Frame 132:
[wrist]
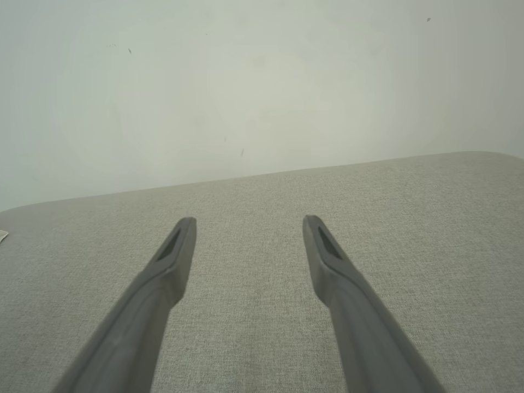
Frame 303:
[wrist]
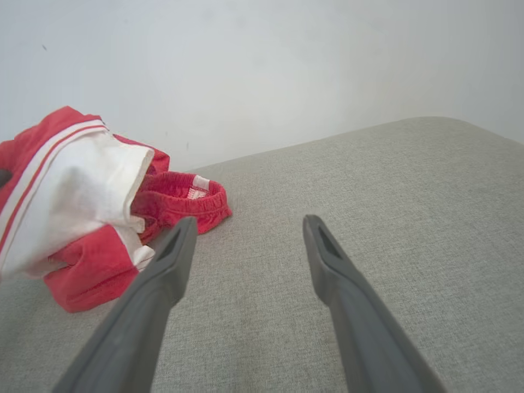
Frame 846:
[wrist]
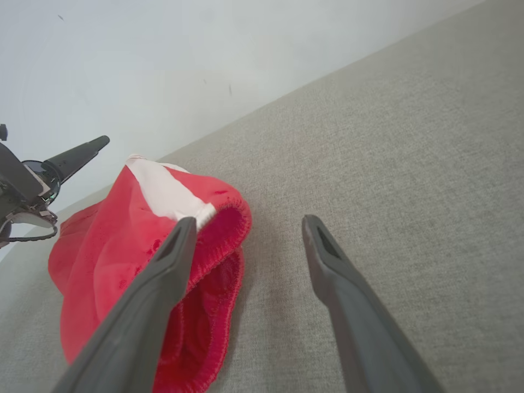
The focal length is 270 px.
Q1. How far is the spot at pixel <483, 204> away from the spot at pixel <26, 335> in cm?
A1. approximately 39.6 cm

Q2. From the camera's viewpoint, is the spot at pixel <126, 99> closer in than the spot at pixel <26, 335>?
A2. no

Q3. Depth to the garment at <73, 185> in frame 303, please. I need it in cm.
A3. approximately 20.3 cm

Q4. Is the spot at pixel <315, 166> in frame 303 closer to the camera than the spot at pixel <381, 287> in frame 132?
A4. no

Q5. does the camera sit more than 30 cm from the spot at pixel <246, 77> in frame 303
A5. yes

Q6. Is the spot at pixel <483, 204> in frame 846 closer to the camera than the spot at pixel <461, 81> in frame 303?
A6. yes

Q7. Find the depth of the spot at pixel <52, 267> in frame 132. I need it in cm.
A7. approximately 30.3 cm

